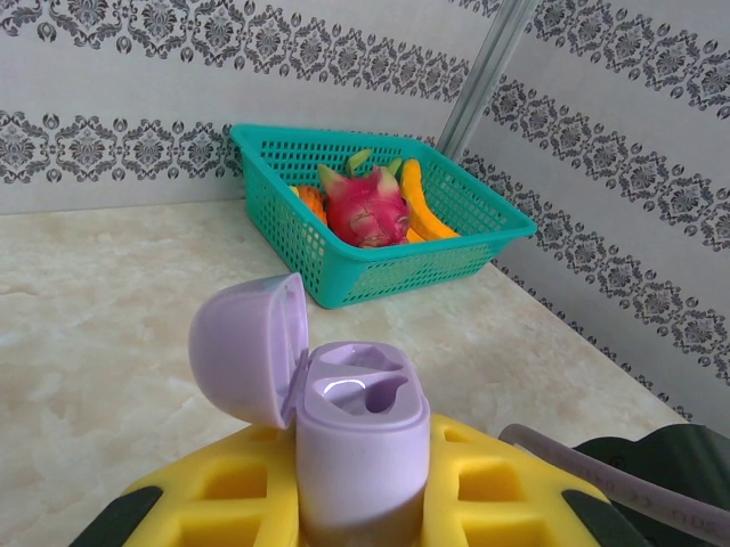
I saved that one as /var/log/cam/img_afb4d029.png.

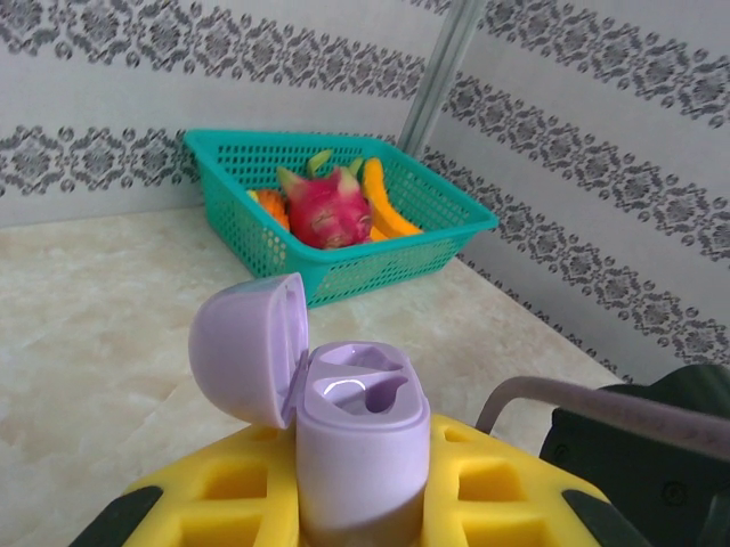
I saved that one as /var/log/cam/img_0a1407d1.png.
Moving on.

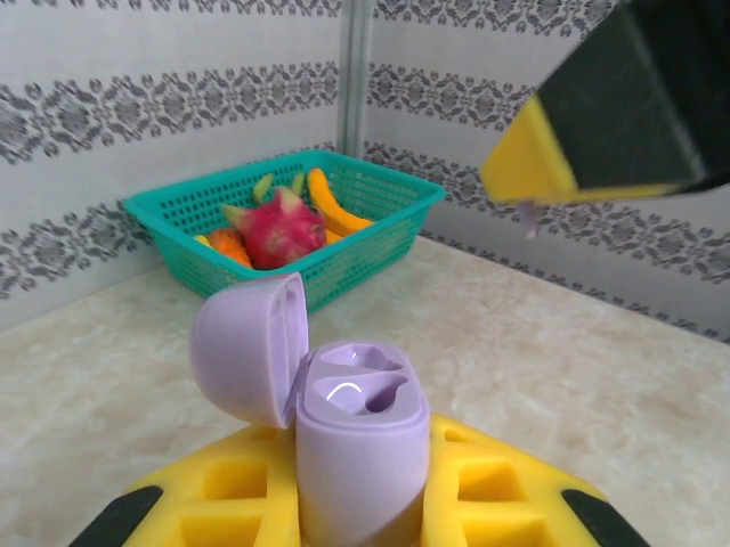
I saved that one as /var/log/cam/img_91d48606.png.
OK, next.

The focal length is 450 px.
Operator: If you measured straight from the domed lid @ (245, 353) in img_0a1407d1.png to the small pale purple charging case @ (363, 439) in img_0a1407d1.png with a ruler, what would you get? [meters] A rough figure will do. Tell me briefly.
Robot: Looks like 0.02 metres.
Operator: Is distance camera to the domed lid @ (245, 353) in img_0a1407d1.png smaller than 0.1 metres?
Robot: yes
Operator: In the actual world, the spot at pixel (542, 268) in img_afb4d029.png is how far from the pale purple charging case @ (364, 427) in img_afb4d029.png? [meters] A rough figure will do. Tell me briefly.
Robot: About 0.74 metres apart.
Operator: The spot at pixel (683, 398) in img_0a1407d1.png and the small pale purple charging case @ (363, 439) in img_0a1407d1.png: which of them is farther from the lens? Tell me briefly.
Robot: The spot at pixel (683, 398) in img_0a1407d1.png sits farther back.
